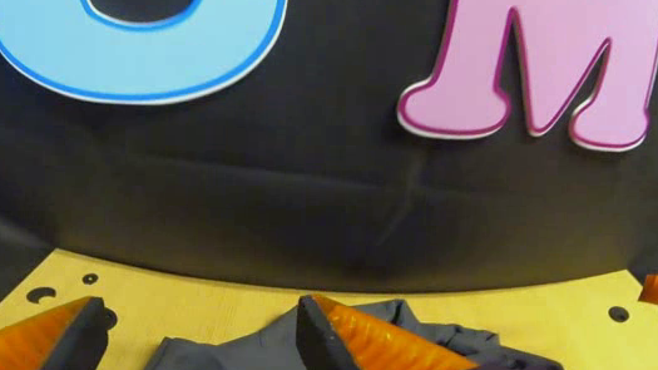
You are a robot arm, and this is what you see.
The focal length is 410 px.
please estimate depth for point (x=233, y=131)
A: 36.0 centimeters
B: 57.7 centimeters
C: 92.7 centimeters
D: 22.4 centimeters
A
Which one is closer up, point (x=78, y=158) or point (x=233, y=74)?
A: point (x=78, y=158)
B: point (x=233, y=74)
B
What's the camera's distance to point (x=433, y=13)?
A: 30.4 centimeters
B: 47.6 centimeters
C: 117.1 centimeters
D: 74.7 centimeters
A
Need depth of point (x=199, y=40) from the camera.
A: 29.5 centimeters
B: 13.8 centimeters
C: 43.2 centimeters
D: 20.1 centimeters
A
What's the as-the-crow-flies distance from point (x=518, y=205) to point (x=233, y=131)?
A: 48.5 centimeters
B: 34.2 centimeters
B
Tell me which of point (x=119, y=113) and point (x=518, y=205) is more distant from the lens.
A: point (x=119, y=113)
B: point (x=518, y=205)
B
Quick check: how far is point (x=78, y=158) from point (x=119, y=113)?
A: 4.9 centimeters
B: 2.5 centimeters
C: 18.5 centimeters
D: 9.5 centimeters
D
